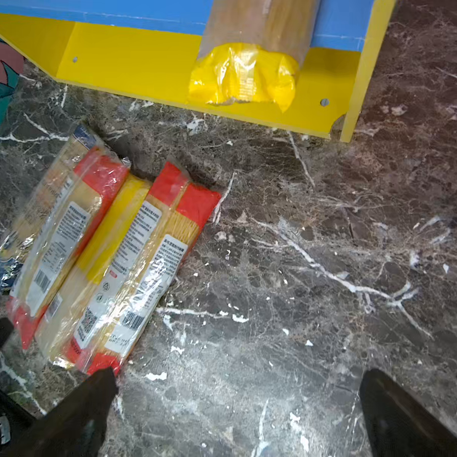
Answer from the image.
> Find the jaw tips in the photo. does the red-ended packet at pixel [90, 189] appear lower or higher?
In the photo, the red-ended packet at pixel [90, 189] appears higher than the jaw tips.
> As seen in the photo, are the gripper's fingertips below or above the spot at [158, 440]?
In the photo, the gripper's fingertips are above the spot at [158, 440].
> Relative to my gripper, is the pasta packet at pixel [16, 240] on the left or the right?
Left, that's it.
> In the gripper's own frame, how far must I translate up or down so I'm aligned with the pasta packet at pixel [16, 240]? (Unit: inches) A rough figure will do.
Shift 4 inches down.
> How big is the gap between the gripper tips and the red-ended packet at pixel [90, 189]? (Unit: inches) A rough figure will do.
13 inches away.
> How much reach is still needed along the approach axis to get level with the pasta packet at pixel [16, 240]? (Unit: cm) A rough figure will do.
About 28 centimeters along the axis.
